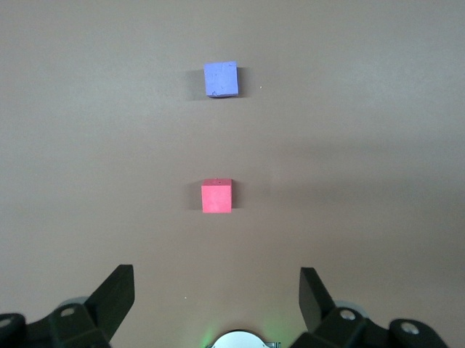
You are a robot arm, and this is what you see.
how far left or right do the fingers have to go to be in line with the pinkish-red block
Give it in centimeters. 2.7 cm left
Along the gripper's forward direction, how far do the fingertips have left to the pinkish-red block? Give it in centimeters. ~41.8 cm
